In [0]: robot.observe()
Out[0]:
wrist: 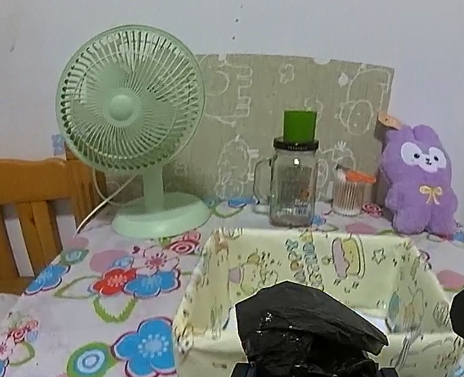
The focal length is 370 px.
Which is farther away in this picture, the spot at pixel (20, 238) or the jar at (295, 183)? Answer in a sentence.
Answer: The spot at pixel (20, 238) is the more distant one.
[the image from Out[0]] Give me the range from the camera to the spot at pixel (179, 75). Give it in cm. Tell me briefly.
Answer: 48.0 cm or so.
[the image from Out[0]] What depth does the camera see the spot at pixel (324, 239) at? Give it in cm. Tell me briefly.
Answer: Somewhere near 34.1 cm.
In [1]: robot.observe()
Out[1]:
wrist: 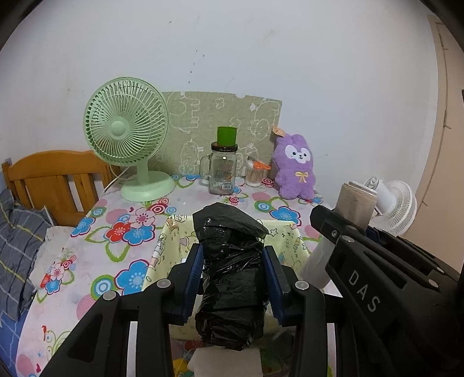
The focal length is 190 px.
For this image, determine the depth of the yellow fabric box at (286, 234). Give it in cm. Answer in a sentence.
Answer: The depth is 27.9 cm.
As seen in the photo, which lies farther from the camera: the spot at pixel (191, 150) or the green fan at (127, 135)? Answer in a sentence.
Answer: It would be the spot at pixel (191, 150).
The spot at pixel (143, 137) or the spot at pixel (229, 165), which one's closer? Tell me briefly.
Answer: Looks like the spot at pixel (143, 137).
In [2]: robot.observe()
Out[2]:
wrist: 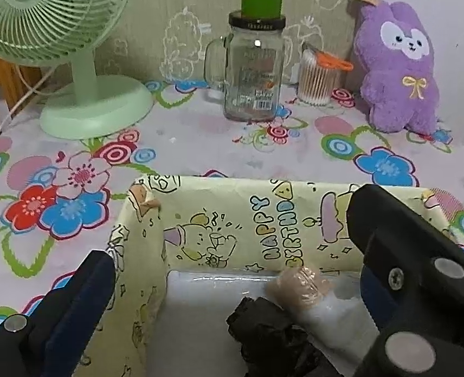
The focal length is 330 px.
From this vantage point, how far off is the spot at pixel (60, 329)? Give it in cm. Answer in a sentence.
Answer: It's roughly 7.4 cm from the lens.
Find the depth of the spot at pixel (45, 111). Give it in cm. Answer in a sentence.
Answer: It's 41.8 cm away.
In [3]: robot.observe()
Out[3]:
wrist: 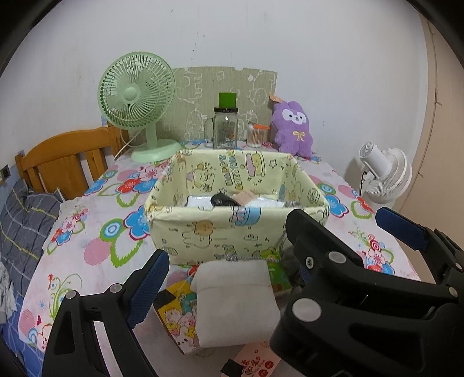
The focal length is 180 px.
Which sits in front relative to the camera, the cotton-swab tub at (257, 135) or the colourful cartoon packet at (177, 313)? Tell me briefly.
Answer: Looks like the colourful cartoon packet.
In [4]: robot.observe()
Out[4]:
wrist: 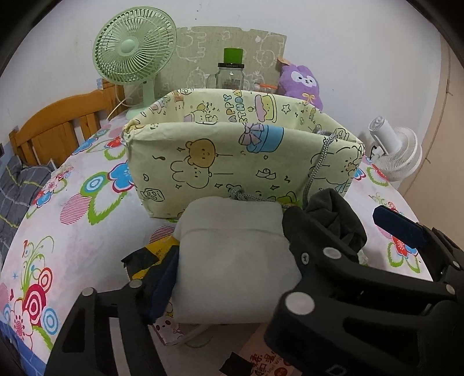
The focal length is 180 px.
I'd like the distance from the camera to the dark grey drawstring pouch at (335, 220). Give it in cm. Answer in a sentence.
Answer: That's 11.4 cm.
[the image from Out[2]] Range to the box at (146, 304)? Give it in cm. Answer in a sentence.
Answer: It's about 18.9 cm away.
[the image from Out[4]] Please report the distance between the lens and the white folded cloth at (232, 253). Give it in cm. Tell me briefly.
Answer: Roughly 9.5 cm from the viewpoint.
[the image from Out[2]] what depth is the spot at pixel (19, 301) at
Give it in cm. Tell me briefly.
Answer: Approximately 22.3 cm.
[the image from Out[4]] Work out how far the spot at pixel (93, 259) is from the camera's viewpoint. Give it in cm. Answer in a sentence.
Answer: The spot at pixel (93, 259) sits about 12.7 cm away.
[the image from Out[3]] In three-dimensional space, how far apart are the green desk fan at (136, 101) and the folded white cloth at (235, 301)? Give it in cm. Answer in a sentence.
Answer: It comes to 45.0 cm.
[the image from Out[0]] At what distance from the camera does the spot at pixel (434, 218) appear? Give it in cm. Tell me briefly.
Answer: Roughly 56.4 cm.
